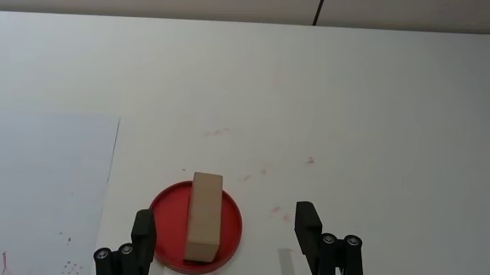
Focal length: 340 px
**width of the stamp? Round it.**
Approximately 2 centimeters.

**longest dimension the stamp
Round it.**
Approximately 5 centimeters.

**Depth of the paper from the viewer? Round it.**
Approximately 24 centimeters.

